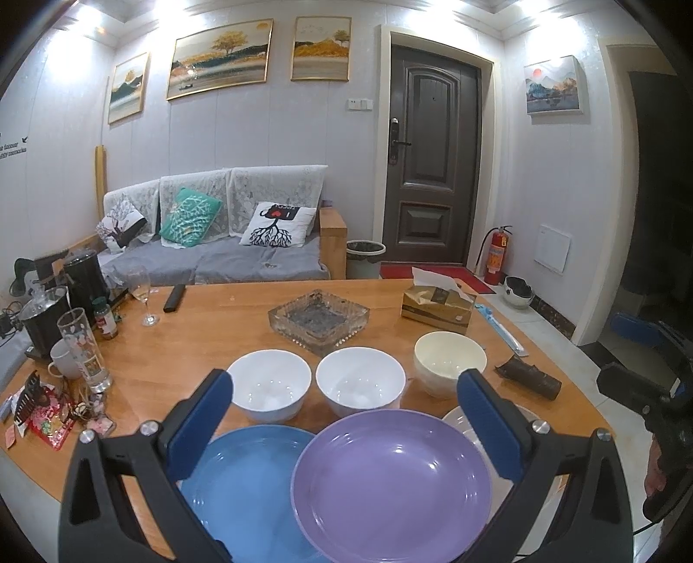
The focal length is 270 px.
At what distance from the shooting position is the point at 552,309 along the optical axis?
142.0cm

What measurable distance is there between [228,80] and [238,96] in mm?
172

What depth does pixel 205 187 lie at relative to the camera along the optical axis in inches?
59.22

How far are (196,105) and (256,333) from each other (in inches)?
73.44

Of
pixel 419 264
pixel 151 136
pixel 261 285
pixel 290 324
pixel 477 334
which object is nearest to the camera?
pixel 290 324

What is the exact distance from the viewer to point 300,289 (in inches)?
28.09

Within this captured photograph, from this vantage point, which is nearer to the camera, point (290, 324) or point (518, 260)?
point (290, 324)

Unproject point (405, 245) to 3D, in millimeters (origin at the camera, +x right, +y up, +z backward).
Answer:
(510, 409, -2210)

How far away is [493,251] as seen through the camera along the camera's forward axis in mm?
1890

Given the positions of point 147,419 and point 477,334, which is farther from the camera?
point 477,334

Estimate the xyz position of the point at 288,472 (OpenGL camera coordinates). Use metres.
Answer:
(-0.067, -0.209, -0.254)

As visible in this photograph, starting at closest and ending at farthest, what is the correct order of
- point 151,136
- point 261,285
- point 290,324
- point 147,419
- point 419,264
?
point 147,419 < point 290,324 < point 261,285 < point 151,136 < point 419,264

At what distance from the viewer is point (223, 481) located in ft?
0.743

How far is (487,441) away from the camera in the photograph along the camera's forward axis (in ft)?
0.252

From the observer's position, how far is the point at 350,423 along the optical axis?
27.3cm

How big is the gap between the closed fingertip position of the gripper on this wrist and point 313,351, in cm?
34.5

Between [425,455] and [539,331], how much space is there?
5.230ft

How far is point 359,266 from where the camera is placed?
1598mm

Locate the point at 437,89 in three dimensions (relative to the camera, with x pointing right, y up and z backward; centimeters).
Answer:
(75.6, 168.0, -161.5)

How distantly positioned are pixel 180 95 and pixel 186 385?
2.050 meters

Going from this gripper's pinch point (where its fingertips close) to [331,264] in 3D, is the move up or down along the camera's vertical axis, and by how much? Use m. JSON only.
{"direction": "up", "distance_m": 0.166}

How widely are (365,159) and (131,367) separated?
178.5 centimetres

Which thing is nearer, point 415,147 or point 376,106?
point 376,106

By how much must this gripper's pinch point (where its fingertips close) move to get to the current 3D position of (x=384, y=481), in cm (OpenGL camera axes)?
(4.1, -16.4, -9.6)

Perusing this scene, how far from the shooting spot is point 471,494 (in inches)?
7.54

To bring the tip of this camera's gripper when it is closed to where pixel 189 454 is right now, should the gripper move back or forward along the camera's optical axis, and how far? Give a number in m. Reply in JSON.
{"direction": "back", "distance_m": 0.065}

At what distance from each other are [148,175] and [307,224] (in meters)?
1.381
